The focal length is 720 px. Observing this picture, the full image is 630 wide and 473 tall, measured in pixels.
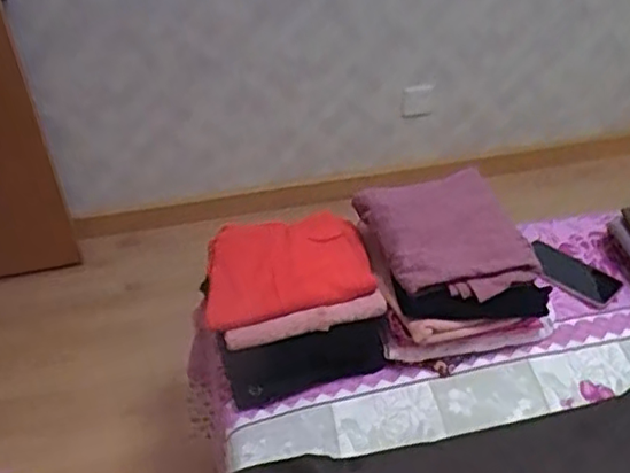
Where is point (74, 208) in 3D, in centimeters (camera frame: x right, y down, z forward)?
(-68.4, -8.0, 202.2)

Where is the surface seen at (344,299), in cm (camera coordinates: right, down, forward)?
(4.1, 8.7, 99.9)

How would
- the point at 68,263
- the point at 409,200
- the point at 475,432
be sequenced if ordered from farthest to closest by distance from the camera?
the point at 68,263 > the point at 409,200 > the point at 475,432

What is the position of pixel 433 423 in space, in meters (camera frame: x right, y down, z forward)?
(0.160, 0.253, 0.976)

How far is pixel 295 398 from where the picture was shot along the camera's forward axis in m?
1.013

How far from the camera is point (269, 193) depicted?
2.173m

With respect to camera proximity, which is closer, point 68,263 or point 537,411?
point 537,411

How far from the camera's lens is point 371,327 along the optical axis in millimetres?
1000

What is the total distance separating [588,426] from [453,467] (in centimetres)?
19.1

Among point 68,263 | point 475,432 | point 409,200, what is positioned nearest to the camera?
point 475,432

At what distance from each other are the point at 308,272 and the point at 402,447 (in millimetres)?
265

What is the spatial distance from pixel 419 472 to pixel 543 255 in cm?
50.4

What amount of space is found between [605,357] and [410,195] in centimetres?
37.1

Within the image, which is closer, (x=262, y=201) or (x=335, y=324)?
(x=335, y=324)

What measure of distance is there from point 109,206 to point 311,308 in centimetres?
123.0

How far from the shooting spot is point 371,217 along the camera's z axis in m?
1.045

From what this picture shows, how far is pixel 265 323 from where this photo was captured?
3.199 feet

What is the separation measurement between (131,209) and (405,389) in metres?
1.288

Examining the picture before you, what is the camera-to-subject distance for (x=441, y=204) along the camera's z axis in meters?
1.068

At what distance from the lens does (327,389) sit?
1.022 meters

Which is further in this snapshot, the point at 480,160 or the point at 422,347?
the point at 480,160

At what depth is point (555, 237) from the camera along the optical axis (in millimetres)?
1265

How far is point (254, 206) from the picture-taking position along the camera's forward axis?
2.201 meters
